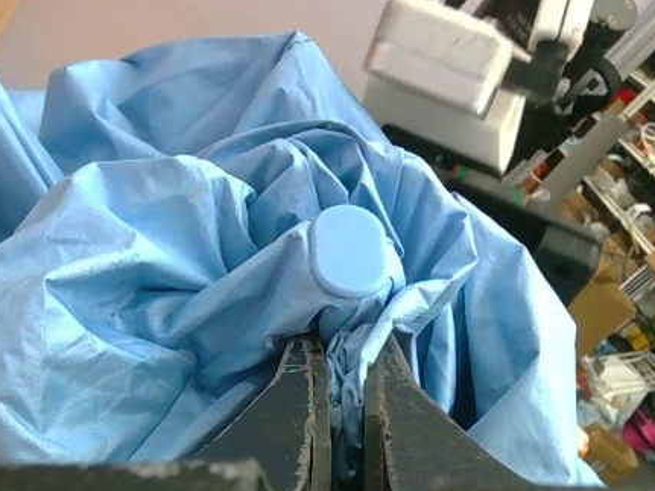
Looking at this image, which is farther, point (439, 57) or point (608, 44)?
point (608, 44)

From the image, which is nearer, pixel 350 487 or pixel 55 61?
pixel 350 487

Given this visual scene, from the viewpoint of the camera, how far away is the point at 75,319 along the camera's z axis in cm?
12.0

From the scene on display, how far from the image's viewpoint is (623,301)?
3179mm

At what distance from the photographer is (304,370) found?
0.365 ft

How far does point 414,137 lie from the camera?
267 mm

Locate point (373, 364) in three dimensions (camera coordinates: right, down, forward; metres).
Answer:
(0.008, 0.021, 0.115)

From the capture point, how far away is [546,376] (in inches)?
5.39

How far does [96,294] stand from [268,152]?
0.046m

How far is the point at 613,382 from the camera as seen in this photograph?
11.475 ft

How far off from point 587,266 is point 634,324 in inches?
161.39

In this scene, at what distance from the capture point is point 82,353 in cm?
12.0

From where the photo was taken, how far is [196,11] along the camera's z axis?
2.358 ft

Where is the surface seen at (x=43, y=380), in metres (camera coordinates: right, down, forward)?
(-0.049, 0.024, 0.116)

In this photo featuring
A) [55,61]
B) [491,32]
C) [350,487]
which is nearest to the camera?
[350,487]

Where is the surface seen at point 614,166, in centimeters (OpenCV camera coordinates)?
(203.2, -55.9, 456.4)

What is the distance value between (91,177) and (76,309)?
0.089 feet

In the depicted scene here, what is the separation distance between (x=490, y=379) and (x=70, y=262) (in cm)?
9.0

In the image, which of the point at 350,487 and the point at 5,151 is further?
the point at 5,151

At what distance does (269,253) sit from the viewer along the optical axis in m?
0.126

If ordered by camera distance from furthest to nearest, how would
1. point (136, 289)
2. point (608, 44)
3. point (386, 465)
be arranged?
point (608, 44) → point (136, 289) → point (386, 465)

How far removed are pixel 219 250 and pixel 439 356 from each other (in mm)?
52

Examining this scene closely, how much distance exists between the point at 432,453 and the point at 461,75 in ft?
0.486
